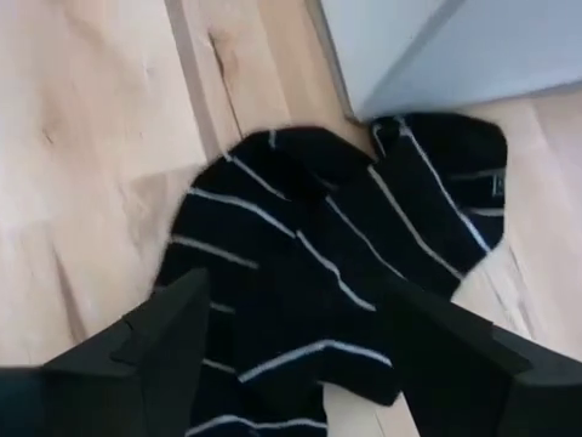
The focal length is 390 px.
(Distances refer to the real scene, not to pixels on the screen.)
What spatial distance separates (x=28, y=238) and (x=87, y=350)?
0.390 feet

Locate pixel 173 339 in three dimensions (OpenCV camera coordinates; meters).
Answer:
(-0.022, 0.022, 0.071)

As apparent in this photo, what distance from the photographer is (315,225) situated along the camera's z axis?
0.160 meters

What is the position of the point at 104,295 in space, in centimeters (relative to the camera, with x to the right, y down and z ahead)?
(-7.6, 3.1, 15.4)

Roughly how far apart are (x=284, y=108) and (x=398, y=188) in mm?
66

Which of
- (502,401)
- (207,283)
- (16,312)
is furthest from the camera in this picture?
(16,312)

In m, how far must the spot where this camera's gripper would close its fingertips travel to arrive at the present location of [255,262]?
0.048

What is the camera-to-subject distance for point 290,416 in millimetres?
149

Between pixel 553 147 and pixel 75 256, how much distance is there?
0.244 m

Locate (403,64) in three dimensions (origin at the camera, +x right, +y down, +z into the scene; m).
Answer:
(0.040, -0.056, 0.146)

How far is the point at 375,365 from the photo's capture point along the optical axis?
153 mm

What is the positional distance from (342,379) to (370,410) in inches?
1.11

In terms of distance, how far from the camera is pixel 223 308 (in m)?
0.152

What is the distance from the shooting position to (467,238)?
177 millimetres

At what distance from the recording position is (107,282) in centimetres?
15.5

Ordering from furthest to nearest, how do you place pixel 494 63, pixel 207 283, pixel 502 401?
pixel 494 63, pixel 207 283, pixel 502 401

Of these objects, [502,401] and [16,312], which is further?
[16,312]

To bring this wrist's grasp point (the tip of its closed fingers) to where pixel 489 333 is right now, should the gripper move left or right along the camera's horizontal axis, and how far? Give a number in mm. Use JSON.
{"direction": "right", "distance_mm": 35}

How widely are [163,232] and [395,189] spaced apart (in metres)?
0.100

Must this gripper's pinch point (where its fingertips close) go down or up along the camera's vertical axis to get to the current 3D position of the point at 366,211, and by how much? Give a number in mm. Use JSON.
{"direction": "up", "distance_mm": 22}

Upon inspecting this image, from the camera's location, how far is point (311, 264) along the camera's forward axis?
15.6 cm

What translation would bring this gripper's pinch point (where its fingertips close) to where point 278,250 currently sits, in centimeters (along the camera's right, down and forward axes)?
(-0.7, -0.7, 4.7)

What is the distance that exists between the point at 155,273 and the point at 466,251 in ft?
0.442

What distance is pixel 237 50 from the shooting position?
18.9 centimetres

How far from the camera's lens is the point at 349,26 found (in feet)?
0.570

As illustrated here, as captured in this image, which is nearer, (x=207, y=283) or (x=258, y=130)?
(x=207, y=283)

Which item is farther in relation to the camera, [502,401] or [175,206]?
[175,206]
